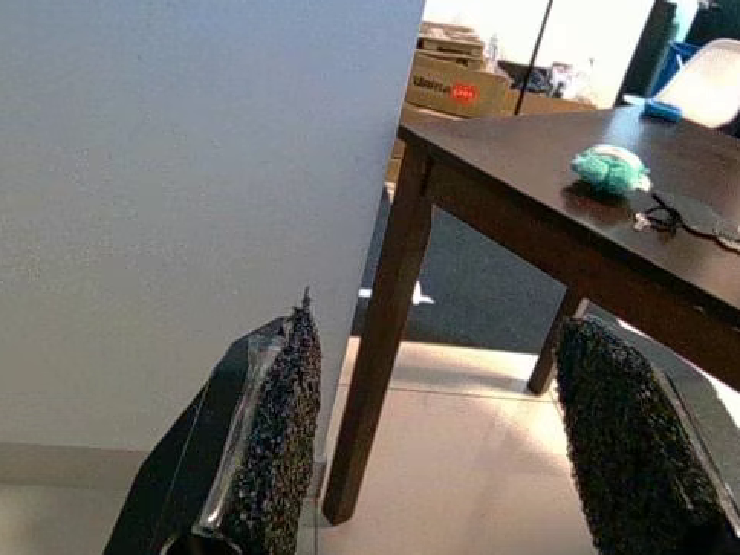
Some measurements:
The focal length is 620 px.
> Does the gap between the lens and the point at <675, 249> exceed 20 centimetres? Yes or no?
yes
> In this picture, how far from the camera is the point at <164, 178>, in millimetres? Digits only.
728
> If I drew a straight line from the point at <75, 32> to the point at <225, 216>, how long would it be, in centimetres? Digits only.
25.2
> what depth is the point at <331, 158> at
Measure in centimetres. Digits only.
73.5
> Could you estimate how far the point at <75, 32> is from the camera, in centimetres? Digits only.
63.5
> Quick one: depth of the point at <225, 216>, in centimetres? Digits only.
76.2
